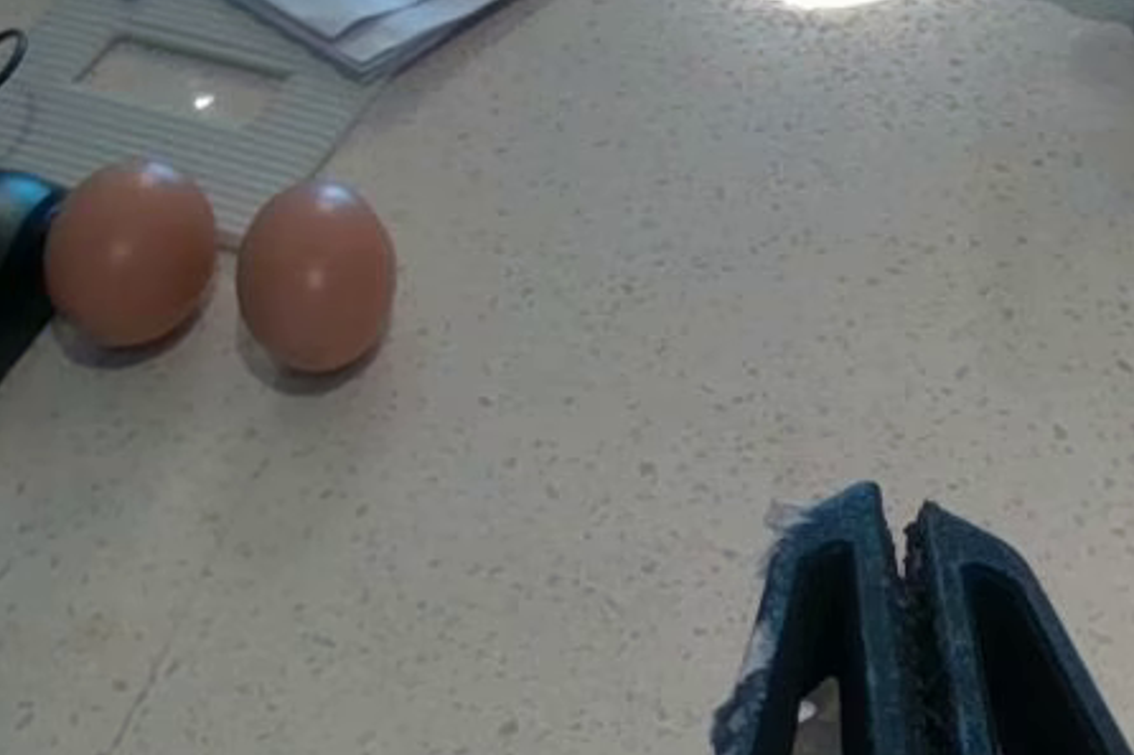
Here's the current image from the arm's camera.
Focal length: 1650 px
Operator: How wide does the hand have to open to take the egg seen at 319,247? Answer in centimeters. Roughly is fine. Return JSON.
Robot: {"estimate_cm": 4}
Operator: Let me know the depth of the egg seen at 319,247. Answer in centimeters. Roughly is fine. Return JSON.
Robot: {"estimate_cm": 46}
